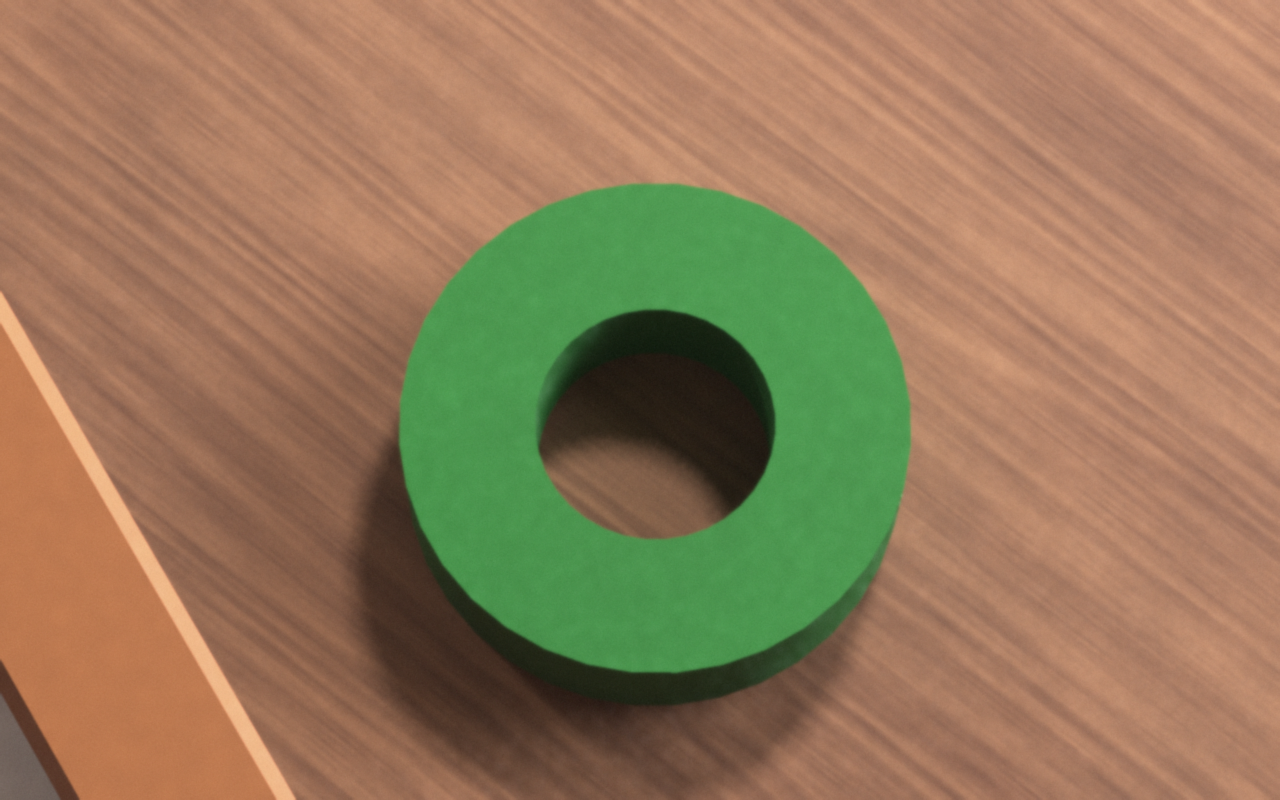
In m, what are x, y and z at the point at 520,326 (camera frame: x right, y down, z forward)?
(-0.016, -0.010, 0.549)

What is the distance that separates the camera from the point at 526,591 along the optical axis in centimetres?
53.8

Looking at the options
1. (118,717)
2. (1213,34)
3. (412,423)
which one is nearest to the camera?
(118,717)

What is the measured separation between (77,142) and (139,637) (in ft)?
1.111

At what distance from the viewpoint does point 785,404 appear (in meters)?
0.546

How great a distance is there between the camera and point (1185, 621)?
558mm

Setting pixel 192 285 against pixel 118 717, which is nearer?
pixel 118 717

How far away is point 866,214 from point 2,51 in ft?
0.408

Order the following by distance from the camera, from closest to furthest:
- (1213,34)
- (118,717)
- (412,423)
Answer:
(118,717) < (412,423) < (1213,34)

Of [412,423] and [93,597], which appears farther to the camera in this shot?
[412,423]

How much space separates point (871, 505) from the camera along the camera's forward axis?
54.2cm

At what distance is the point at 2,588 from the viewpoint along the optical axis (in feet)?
0.809

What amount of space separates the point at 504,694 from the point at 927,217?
3.55 inches

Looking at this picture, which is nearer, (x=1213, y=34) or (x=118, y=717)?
(x=118, y=717)

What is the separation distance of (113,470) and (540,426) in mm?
59

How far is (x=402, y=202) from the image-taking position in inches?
22.63

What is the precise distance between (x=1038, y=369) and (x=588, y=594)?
0.075 meters

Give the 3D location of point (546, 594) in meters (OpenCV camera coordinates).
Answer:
(-0.012, 0.025, 0.538)

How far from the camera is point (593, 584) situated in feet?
1.768

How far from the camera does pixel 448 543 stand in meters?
0.540

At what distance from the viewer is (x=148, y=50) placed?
58.1 centimetres

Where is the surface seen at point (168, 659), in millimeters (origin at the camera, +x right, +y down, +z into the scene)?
(-28, 15, 245)
